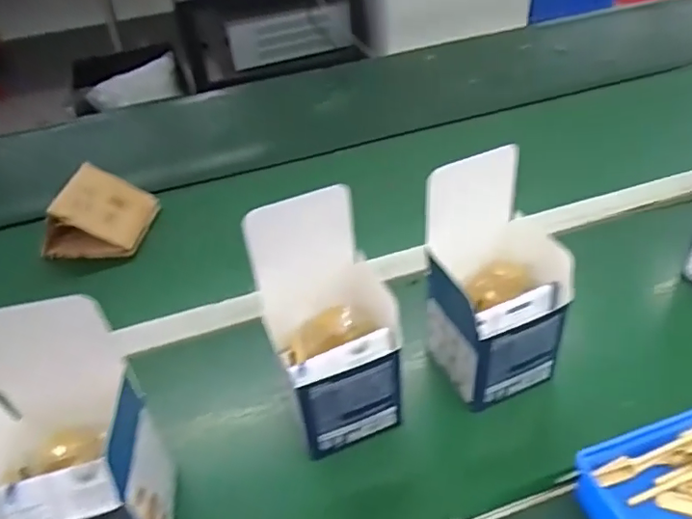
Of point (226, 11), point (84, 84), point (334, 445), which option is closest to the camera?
point (334, 445)

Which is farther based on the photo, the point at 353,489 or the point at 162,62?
the point at 162,62

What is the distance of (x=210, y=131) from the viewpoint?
1091 millimetres

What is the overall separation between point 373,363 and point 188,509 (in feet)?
0.60

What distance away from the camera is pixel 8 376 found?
356 mm

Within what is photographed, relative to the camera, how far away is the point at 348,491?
0.45 meters

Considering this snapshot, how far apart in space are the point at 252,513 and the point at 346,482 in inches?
3.08

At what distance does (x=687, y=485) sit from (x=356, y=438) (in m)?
0.23

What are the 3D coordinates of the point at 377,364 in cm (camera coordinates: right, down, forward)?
(2.2, 7.4, 38.7)

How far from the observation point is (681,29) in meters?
1.04

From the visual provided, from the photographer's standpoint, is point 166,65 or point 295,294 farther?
point 166,65

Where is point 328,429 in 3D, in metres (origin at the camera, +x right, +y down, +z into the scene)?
(-0.013, 0.128, 0.411)

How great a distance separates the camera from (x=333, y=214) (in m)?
0.41

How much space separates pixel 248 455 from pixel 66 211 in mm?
385

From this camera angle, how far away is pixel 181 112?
1.13 m

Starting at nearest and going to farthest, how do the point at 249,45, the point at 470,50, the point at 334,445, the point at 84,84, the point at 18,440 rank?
the point at 18,440 → the point at 334,445 → the point at 470,50 → the point at 249,45 → the point at 84,84

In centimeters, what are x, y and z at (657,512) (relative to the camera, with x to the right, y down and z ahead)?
(20.5, 16.6, 35.7)

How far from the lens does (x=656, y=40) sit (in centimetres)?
103.9

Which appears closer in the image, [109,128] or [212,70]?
[109,128]

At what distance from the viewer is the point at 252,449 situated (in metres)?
0.43

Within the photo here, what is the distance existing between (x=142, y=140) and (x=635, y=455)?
972 millimetres

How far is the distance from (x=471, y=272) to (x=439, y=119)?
2.067 feet

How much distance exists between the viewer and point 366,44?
2173 millimetres
